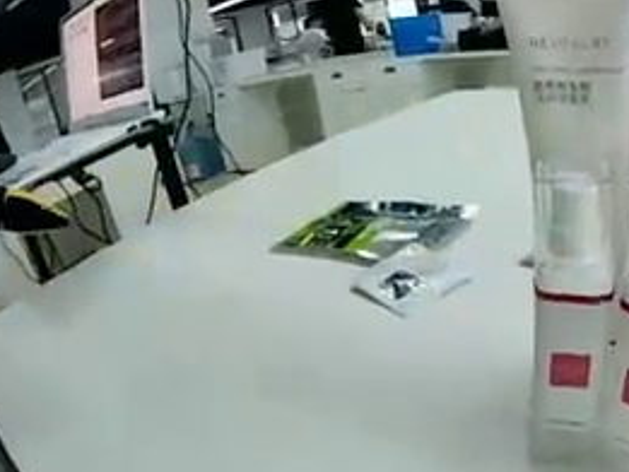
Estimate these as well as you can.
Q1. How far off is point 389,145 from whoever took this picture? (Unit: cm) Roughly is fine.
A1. 76cm, roughly.

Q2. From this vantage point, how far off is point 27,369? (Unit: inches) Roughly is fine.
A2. Roughly 15in.

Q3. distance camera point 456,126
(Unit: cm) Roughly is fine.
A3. Its depth is about 82cm.

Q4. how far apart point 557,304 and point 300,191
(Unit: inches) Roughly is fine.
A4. Straight line: 20in.

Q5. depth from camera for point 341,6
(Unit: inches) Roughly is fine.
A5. Depth: 172in.

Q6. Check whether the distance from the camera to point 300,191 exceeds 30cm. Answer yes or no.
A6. Yes

